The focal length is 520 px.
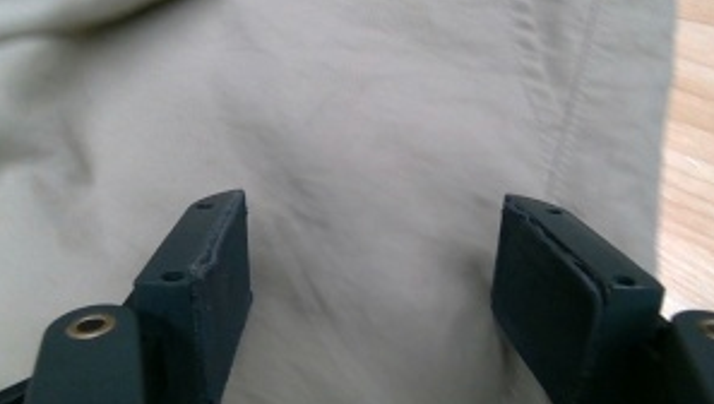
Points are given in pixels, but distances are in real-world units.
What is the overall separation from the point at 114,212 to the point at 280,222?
3.1cm

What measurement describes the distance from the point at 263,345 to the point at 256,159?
0.120 feet

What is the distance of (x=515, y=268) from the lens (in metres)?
0.086

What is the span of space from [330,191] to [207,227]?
0.030 m

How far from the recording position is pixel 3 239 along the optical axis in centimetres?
9.0

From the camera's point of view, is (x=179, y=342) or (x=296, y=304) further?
(x=296, y=304)

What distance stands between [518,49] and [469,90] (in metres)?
0.018

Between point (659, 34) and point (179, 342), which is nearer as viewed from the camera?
point (179, 342)

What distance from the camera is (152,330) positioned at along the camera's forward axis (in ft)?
0.208

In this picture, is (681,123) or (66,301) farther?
(681,123)

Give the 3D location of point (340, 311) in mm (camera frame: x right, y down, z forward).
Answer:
(-3, 19, 91)

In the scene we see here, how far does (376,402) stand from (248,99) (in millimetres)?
65

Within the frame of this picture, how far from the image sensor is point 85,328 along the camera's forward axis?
0.062 metres

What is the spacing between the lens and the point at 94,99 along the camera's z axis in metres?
0.105

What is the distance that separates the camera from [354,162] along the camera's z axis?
0.343ft

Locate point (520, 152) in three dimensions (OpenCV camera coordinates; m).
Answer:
(0.033, -0.010, 0.110)

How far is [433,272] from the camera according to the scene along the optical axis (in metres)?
0.096

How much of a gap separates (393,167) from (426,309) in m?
0.029

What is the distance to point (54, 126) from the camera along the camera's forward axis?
101 mm

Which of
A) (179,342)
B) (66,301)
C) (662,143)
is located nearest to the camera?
(179,342)

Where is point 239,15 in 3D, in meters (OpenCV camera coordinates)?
(-0.027, -0.043, 0.121)

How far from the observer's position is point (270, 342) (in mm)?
87

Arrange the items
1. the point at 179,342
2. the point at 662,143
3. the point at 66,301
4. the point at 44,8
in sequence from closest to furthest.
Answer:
the point at 179,342 < the point at 66,301 < the point at 44,8 < the point at 662,143
